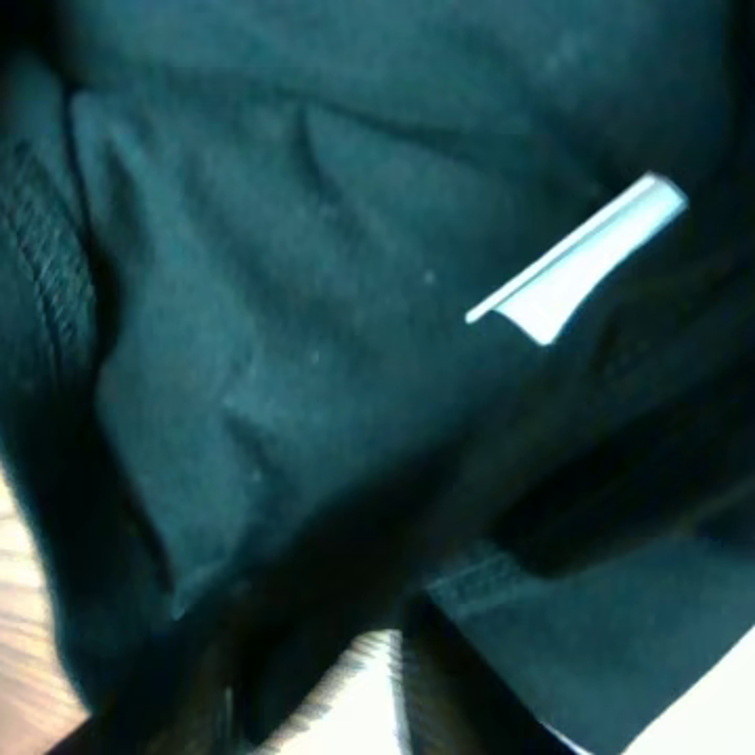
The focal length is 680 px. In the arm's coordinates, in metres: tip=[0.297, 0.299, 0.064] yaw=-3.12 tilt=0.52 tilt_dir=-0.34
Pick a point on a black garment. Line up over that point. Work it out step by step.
Black garment: at (214, 191)
Going straight down, the gripper lands at: (455, 466)
Offset right in the picture: about -0.065 m
Offset up in the picture: about 0.059 m
Picture right, in the arm's axes = (cos(yaw), sin(yaw)) = (cos(-3.12), sin(-3.12)) = (-1.000, -0.022)
Picture up, in the arm's axes = (-sin(yaw), cos(yaw)) = (0.022, -1.000)
Move = offset right * picture right + offset up * picture up = -0.065 * (-1.000, -0.022) + 0.059 * (0.022, -1.000) = (0.066, -0.058) m
Goal = tip + move = (0.297, 0.299) + (0.066, -0.058) = (0.363, 0.241) m
Distance to move = sqrt(0.066^2 + (-0.058)^2) = 0.088 m
Lined up to begin with (within 0.02 m)? 0.088 >= 0.02, so no
